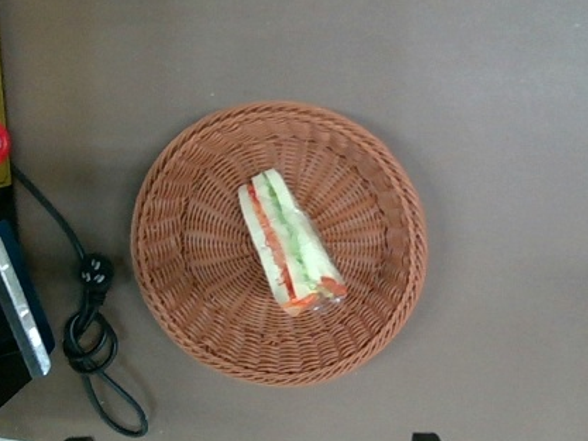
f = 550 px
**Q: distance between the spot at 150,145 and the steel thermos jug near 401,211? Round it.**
I don't see any steel thermos jug in this image.

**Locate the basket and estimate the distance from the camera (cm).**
181,290, 59 cm

